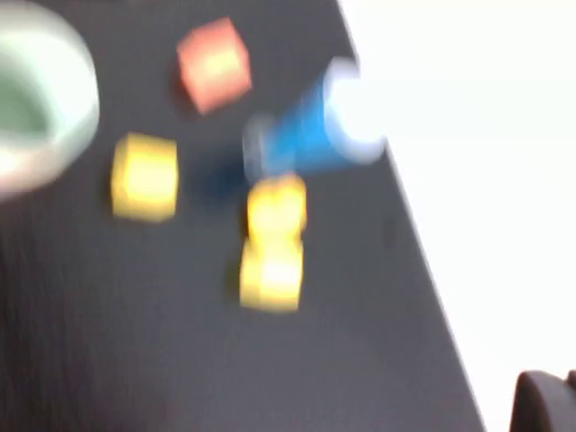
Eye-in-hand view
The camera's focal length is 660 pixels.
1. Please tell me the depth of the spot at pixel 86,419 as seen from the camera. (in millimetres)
450
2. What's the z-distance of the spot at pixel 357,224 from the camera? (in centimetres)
60.8
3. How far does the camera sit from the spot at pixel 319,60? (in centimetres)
62.1
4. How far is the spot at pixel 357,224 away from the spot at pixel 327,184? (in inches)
1.9
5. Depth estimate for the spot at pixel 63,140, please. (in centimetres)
47.8
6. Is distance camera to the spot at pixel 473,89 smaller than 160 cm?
yep
